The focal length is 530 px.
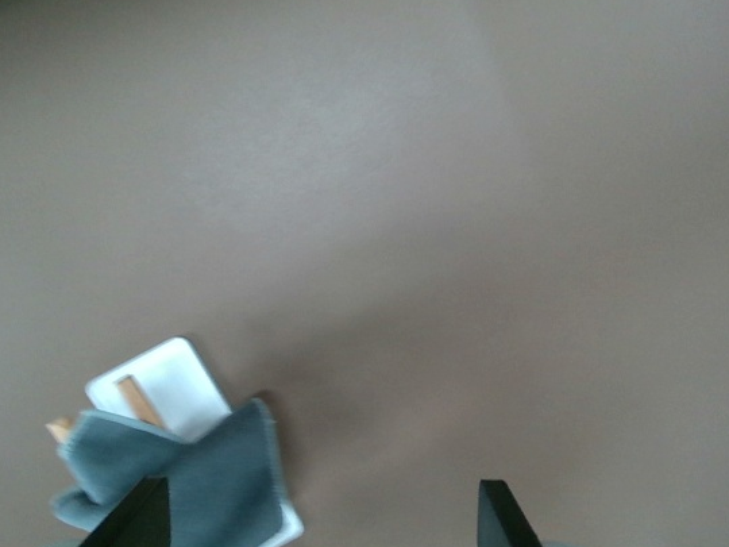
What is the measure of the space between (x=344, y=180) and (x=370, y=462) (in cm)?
28.6

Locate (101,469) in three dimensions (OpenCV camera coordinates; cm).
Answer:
(-19.2, 14.3, 37.4)

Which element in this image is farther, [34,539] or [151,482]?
[34,539]

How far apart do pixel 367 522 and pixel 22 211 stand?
1.479 feet

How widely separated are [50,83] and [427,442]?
486 millimetres

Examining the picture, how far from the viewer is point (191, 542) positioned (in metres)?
0.391

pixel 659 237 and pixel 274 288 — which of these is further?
pixel 659 237

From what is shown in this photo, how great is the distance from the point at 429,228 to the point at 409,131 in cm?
9.3

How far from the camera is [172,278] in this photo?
48.6cm

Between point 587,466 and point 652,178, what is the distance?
1.023 ft

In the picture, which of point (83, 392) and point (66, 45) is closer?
point (66, 45)

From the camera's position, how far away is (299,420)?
51.9cm

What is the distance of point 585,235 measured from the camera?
0.528m

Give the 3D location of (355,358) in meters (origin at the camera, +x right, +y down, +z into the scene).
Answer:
(-0.009, 0.085, 0.517)

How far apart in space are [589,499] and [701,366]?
0.621ft

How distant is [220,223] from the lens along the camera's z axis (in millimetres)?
485

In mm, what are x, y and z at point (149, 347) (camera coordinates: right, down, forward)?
(-205, 71, 492)

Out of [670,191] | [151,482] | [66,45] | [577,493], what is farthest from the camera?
[577,493]

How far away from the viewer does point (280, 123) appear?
1.572 ft

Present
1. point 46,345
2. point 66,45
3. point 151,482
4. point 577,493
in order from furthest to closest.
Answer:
point 577,493 → point 46,345 → point 66,45 → point 151,482

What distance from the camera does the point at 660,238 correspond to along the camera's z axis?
538 mm

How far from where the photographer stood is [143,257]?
48.1 cm

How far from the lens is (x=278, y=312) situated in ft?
1.647
